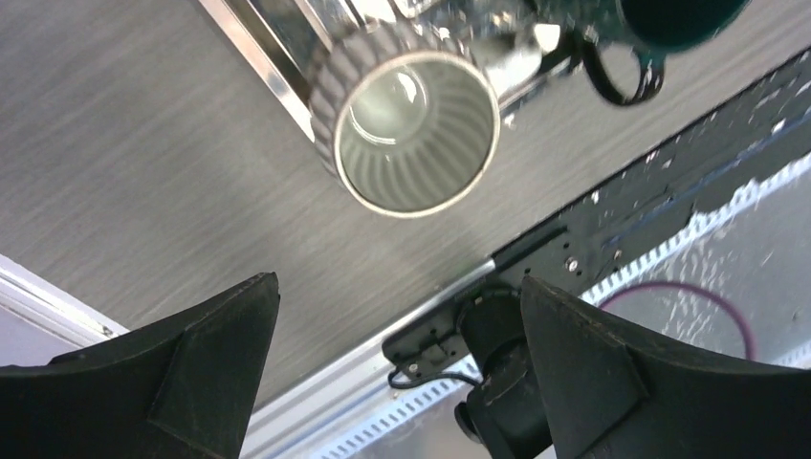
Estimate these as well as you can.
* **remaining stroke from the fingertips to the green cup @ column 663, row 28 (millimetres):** 137
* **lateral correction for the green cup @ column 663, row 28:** right
